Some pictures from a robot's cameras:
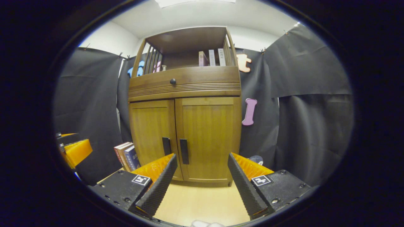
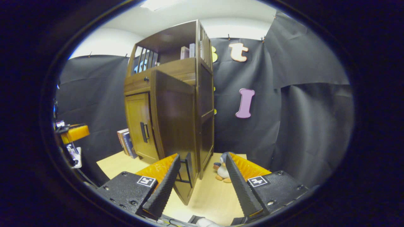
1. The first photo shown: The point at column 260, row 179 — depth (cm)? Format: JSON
{"value_cm": 6.5}
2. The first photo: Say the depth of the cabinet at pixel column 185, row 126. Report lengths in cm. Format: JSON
{"value_cm": 42.7}
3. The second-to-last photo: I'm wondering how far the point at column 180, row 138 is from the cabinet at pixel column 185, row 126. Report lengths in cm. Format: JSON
{"value_cm": 6.9}
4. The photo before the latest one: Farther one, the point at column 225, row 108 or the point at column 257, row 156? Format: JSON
{"value": "point at column 257, row 156"}
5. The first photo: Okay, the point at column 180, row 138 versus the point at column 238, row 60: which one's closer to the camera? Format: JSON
{"value": "point at column 180, row 138"}
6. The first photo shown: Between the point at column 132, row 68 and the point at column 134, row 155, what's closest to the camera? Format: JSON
{"value": "point at column 134, row 155"}
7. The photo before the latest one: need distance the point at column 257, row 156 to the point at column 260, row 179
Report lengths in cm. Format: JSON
{"value_cm": 53.5}
